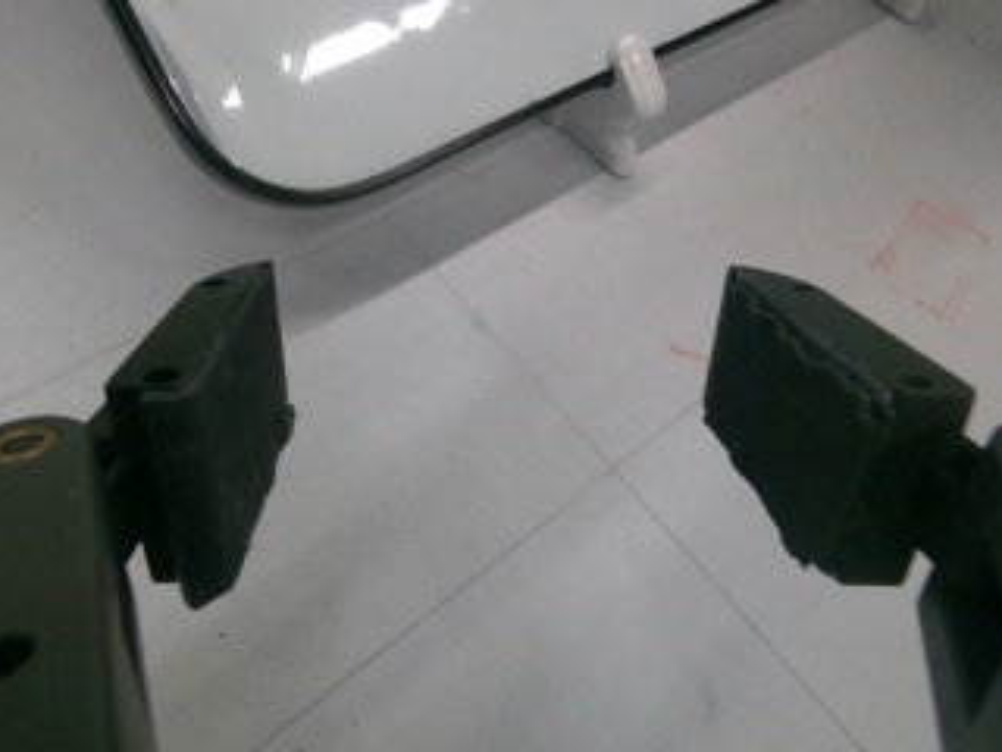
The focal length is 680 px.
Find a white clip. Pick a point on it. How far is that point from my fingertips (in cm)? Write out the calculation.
Where the fingertips would meet: at (487, 346), depth ~ 10.8 cm
White clip: at (596, 117), depth ~ 20.0 cm
Ahead = object depth - fingertip depth = 20.0 - 10.8 = 9.2 cm
Right of the fingertips ~ 3.6 cm
Down from the fingertips ~ -7.2 cm
Total distance = sqrt(ahead**2 + right**2 + down**2) = sqrt(9.2**2 + 3.6**2 + (-7.2)**2) = 12.2 cm
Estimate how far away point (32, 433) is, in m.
0.07
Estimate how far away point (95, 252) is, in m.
0.17
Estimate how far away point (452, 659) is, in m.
0.14
